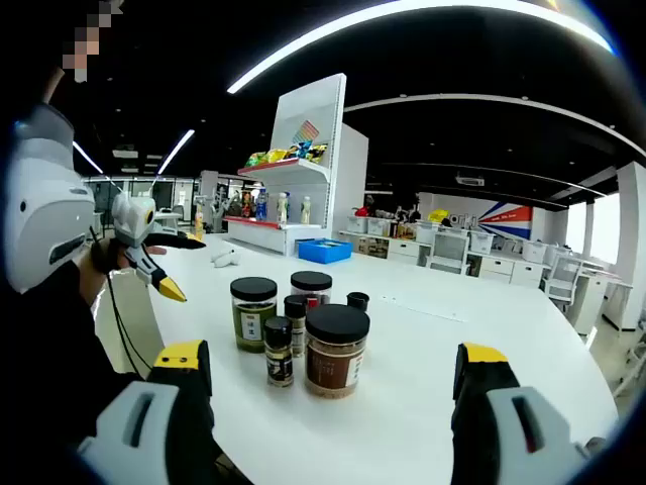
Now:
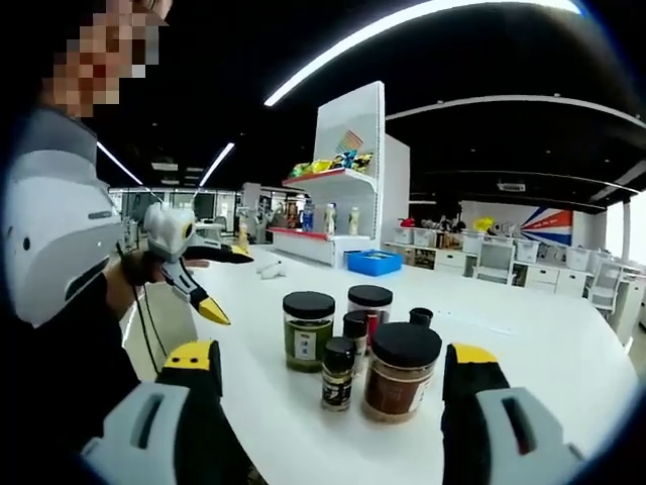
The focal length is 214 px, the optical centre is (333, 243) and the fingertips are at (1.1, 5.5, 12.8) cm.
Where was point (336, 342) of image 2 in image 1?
[274, 320]
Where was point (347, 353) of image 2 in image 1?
[284, 329]
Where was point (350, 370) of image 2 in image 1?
[288, 346]
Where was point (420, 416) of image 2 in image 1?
[359, 392]
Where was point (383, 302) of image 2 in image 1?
[322, 286]
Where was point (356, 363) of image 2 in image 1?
[297, 341]
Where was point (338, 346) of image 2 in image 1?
[276, 323]
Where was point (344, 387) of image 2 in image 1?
[285, 362]
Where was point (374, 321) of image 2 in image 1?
[314, 304]
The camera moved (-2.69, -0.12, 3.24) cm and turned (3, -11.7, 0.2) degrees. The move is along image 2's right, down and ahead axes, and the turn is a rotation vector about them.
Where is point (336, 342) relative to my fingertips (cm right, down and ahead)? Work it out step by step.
Same point in image 1: (274, 320)
Lens distortion: too large to triangulate
Estimated depth ~ 22.9 cm
Right of the camera ~ 0.3 cm
Down from the camera ~ 11.5 cm
From the fingertips = (right, down, depth) - fingertips = (0.3, 11.5, 22.9) - (1.1, 5.5, 12.8) = (-0.8, 6.0, 10.1) cm
If I closed now, would that point be between the fingertips? no
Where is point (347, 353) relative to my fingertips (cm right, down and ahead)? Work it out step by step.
Same point in image 1: (284, 329)
Lens distortion: too large to triangulate
Estimated depth ~ 21.3 cm
Right of the camera ~ 1.5 cm
Down from the camera ~ 12.1 cm
From the fingertips = (right, down, depth) - fingertips = (1.5, 12.1, 21.3) - (1.1, 5.5, 12.8) = (0.4, 6.6, 8.5) cm
If I closed now, would that point be between the fingertips? no
